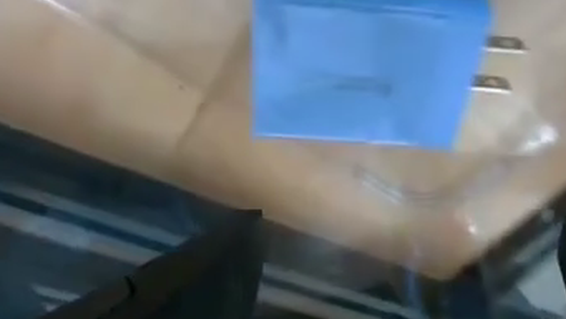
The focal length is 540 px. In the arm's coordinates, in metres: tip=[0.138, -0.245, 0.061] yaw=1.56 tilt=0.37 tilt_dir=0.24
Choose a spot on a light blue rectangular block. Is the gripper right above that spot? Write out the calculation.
Light blue rectangular block: pixel (372, 22)
Going straight down, the gripper lands at: (384, 114)
Gap right in the image ≈ -0.003 m
Gap up in the image ≈ 0.027 m
Image right, in the arm's axes = (cos(yaw), sin(yaw)) = (cos(1.56), sin(1.56)) = (0.011, 1.000)
Image up, in the arm's axes = (-sin(yaw), cos(yaw)) = (-1.000, 0.011)
Move = gap right · image right + gap up · image up = -0.003 · (0.011, 1.000) + 0.027 · (-1.000, 0.011) = (-0.027, -0.003) m
New position = tip + move = (0.138, -0.245) + (-0.027, -0.003) = (0.111, -0.248) m
Distance to move = √((-0.027)² + (-0.003)²) = 0.027 m
Lined up (within 0.02 m)? 0.027 ≥ 0.02, so no
